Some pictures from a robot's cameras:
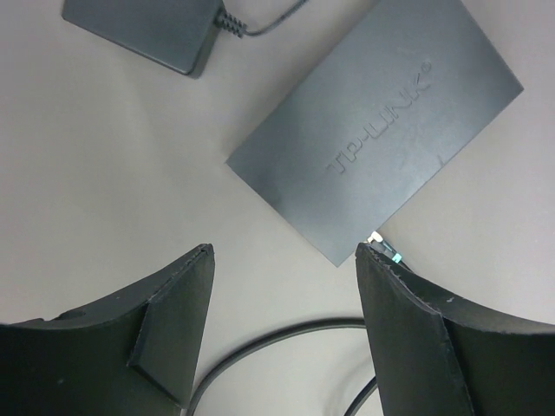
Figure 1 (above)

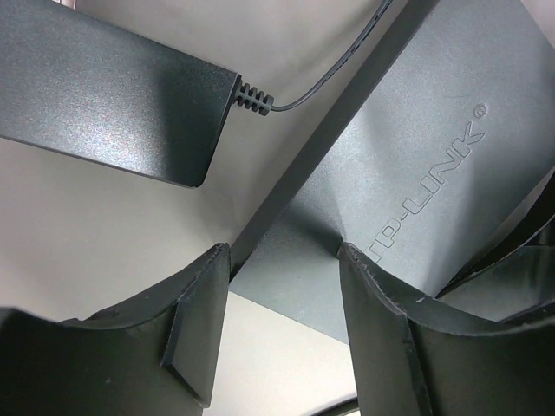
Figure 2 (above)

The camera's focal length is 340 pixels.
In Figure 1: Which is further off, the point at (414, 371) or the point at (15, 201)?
The point at (15, 201) is more distant.

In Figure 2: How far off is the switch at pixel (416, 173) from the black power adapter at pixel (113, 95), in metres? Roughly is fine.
roughly 0.12 m

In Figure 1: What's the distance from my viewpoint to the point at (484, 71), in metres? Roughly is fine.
Around 0.20 m.

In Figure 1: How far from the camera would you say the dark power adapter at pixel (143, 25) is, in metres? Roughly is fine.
About 0.17 m.

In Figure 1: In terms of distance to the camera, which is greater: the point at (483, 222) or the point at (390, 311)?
The point at (483, 222) is the more distant one.

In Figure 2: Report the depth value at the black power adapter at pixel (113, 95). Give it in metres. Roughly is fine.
The black power adapter at pixel (113, 95) sits about 0.10 m away.

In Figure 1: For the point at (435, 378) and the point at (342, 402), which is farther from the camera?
The point at (342, 402) is farther.

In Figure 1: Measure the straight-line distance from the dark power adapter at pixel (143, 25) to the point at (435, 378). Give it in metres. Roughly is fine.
~0.20 m

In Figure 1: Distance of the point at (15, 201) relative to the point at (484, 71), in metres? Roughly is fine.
roughly 0.31 m

